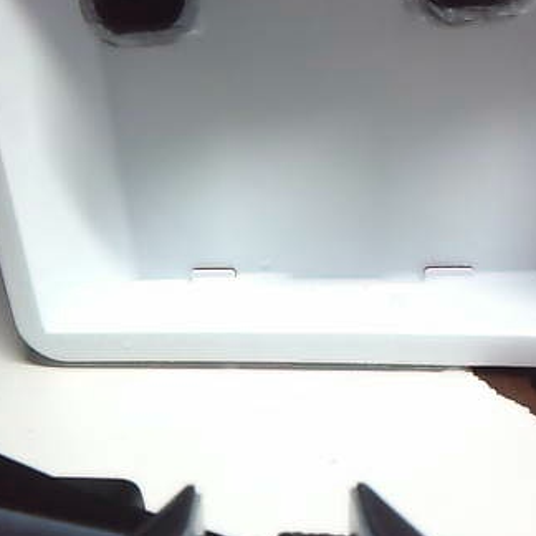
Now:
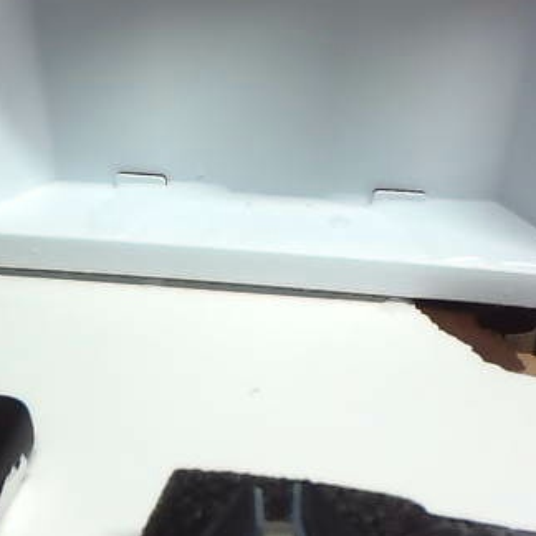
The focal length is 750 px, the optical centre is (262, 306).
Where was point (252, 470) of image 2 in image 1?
[344, 533]
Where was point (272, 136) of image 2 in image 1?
[329, 228]
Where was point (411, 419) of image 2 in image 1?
[477, 479]
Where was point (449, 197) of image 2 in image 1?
[495, 270]
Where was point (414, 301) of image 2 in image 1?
[471, 369]
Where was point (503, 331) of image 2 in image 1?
out of view
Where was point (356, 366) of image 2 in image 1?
[423, 432]
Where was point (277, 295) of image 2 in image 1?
[344, 370]
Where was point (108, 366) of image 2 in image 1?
[199, 445]
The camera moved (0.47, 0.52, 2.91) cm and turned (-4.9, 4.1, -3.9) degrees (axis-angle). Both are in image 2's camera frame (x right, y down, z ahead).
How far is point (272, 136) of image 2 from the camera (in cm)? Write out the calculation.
Match in image 1: (329, 228)
Lens distortion: small
Corrected for the turn = (329, 228) rotated by (4.9, -4.1, 3.9) degrees = (283, 166)
Shift in y = 166 - 136 = 30 px
Pixels from centre = 166 - 306 = -140 px
Depth = (focal length · move down - pixels from centre · move ahead) / shift = (750 · 0.52 - (-140) · 2.91) / 30 = (390 - (-407.4)) / 30 = 797.4 / 30 = 26.6 cm
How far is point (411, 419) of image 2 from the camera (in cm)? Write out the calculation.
Match in image 1: (477, 479)
Lens distortion: small
Corrected for the turn = (477, 479) rotated by (4.9, -4.1, 3.9) degrees = (407, 422)
Shift in x = 407 - 411 = -4 px, too small to triangulate
Estimated depth ≈ 20.6 cm
